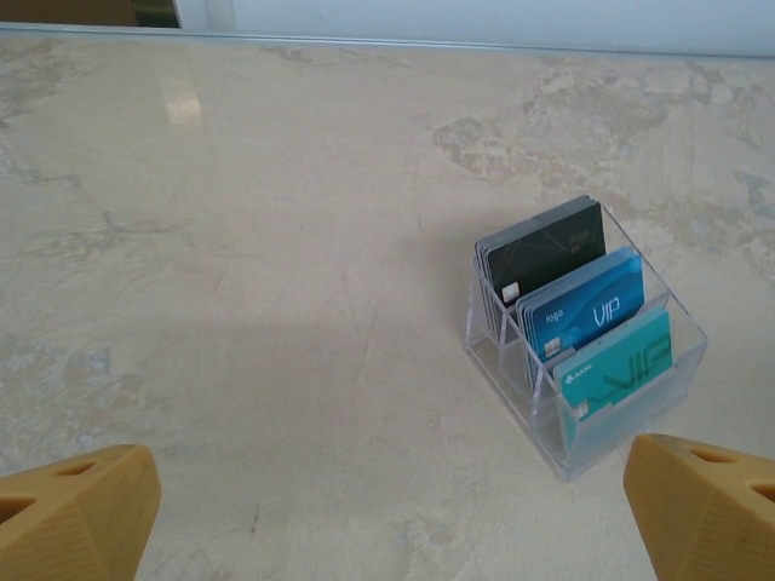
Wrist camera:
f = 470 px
- Which side of the frame, left or right, holds the card holder located at 572,442?
- Right.
- To approach the blue credit card located at 614,366 from its side facing toward the gripper, should you come in from the left or right, in the camera's view?
- Left.
- The blue credit card located at 614,366 would linger in the frame longest under a pan in which direction, left or right?
- Right.
- If the image were rotated by two quarter turns, would the card holder located at 572,442 sit on the right or left?
- Left.
